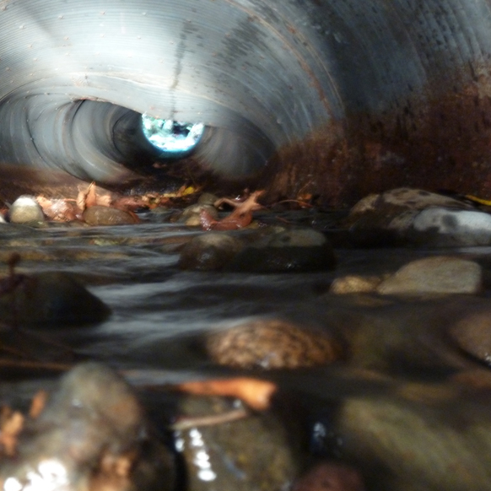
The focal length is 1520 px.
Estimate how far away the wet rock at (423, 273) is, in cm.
157.0
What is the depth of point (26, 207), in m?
4.105
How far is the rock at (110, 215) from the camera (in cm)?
420.0
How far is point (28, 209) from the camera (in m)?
4.105
